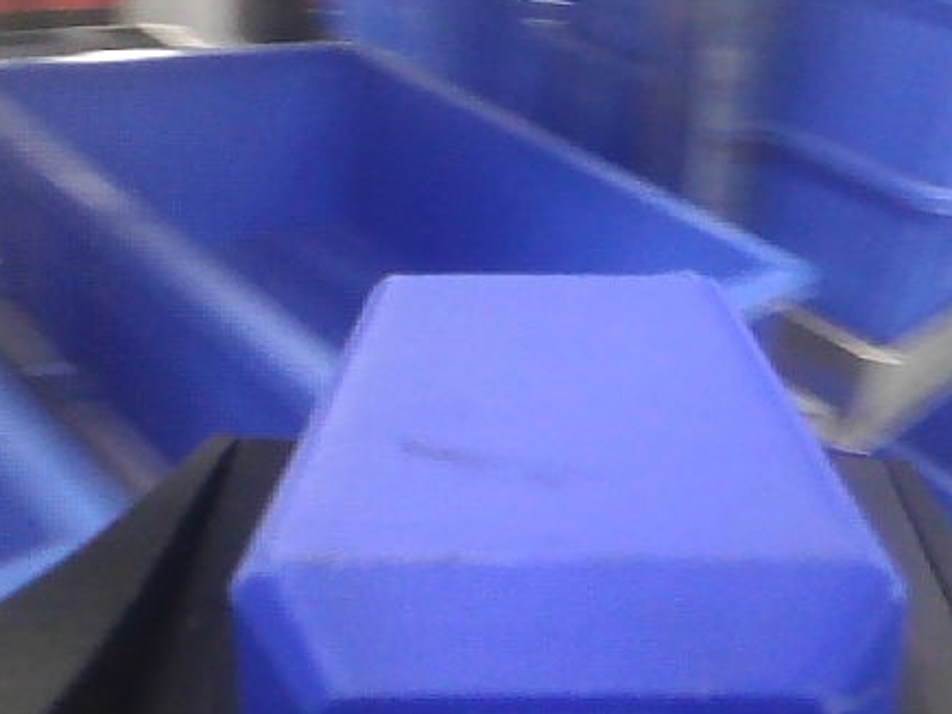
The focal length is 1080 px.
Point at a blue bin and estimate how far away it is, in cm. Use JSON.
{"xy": [536, 501], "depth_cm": 7.9}
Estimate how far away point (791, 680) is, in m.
0.07
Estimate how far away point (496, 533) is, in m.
0.07
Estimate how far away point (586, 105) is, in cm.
96.5
